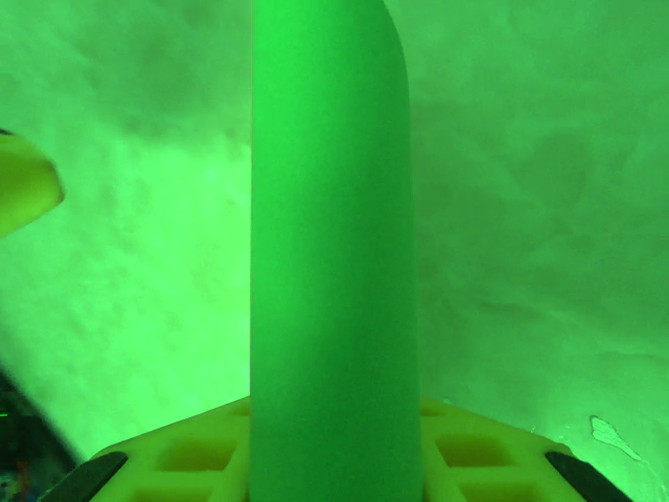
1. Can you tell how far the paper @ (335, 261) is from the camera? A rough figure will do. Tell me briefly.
Estimated at 5 centimetres.
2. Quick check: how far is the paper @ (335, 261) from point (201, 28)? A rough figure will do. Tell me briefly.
approx 23 centimetres
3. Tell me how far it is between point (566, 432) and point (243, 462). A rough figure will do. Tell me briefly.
Close to 13 centimetres.
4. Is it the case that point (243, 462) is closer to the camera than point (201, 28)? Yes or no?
yes
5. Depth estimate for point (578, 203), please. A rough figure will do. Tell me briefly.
Roughly 14 centimetres from the viewpoint.
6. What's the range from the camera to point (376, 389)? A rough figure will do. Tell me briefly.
5 centimetres or so.
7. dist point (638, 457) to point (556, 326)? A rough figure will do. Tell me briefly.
approx 5 centimetres
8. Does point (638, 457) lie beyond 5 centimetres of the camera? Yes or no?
yes
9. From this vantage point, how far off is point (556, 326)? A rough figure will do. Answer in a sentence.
I'd estimate 14 centimetres.
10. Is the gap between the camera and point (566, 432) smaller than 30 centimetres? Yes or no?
yes
